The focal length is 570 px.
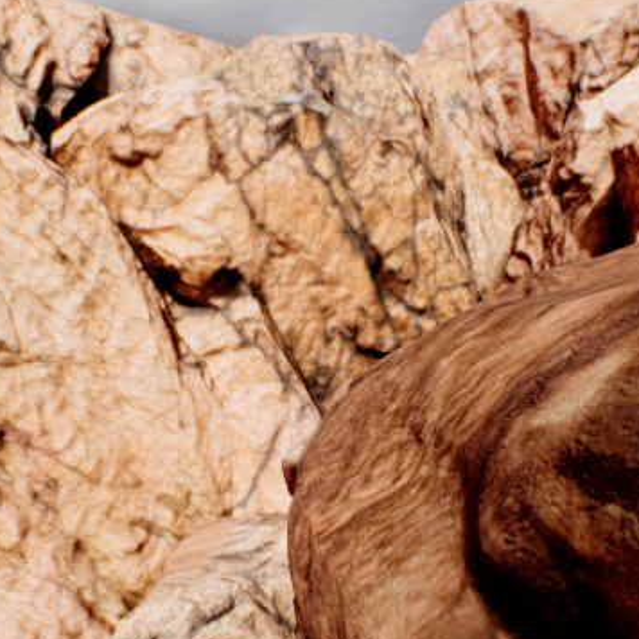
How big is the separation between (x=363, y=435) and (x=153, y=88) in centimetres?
2517

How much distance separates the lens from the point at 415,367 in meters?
7.34

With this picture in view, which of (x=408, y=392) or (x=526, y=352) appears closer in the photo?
(x=526, y=352)

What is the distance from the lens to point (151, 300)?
25.0 m

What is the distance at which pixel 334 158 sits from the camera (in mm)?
29061

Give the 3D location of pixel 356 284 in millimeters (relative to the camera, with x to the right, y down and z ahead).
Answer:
(1829, -1601, 29838)

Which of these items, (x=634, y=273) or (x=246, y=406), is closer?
(x=634, y=273)

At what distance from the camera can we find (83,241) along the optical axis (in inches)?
924

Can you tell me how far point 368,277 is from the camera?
3011cm

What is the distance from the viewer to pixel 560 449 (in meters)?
3.85

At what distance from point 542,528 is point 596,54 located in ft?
131

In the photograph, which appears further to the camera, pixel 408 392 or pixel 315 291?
pixel 315 291

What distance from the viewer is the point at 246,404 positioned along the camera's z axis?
80.6ft

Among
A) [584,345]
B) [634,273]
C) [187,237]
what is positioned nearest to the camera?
[584,345]

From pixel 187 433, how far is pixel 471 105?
35499 mm

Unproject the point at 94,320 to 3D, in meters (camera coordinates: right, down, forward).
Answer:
(-8.91, 0.15, 22.61)

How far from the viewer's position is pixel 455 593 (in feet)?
15.4

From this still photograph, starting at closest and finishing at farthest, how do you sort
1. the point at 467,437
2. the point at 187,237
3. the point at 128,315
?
the point at 467,437, the point at 128,315, the point at 187,237

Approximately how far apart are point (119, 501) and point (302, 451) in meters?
12.8

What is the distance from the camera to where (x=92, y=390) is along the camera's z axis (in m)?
21.2

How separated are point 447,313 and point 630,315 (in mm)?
27467

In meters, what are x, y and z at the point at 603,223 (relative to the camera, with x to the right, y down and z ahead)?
(13.82, -4.46, 29.17)

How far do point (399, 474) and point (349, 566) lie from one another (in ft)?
4.04
